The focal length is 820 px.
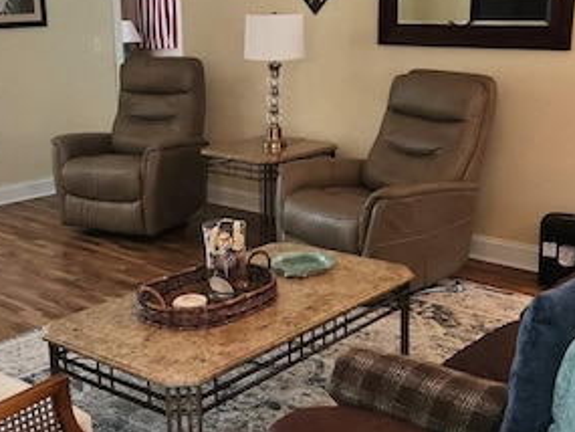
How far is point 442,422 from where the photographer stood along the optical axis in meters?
1.58

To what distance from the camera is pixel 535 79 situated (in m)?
4.25

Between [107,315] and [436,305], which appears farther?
[436,305]

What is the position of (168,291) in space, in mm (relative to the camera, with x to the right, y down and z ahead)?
(-381, 241, 2593)

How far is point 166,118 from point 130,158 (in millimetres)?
458

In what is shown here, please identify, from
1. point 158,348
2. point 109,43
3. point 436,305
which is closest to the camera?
point 158,348

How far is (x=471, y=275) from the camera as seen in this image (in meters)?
4.34

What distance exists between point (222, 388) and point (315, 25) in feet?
10.3

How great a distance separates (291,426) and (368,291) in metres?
1.15

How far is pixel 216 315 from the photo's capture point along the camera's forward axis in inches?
93.1

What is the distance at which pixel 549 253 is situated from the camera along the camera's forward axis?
13.5 feet

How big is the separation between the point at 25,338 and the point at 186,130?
6.86 feet

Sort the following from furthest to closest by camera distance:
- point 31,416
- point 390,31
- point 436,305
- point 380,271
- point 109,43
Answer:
point 109,43 → point 390,31 → point 436,305 → point 380,271 → point 31,416

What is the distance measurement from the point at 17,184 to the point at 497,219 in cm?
345

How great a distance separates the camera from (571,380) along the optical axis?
133cm

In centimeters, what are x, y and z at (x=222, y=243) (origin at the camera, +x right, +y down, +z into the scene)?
(-21, 9, 257)

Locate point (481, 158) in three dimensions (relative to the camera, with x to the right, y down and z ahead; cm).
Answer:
(95, -28, 412)

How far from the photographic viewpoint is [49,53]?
5.99 metres

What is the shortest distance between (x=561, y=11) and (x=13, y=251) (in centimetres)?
322

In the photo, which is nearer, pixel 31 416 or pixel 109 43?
pixel 31 416

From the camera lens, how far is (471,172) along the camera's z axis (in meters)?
4.08

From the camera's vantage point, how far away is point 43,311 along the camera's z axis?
376 centimetres

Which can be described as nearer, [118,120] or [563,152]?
[563,152]
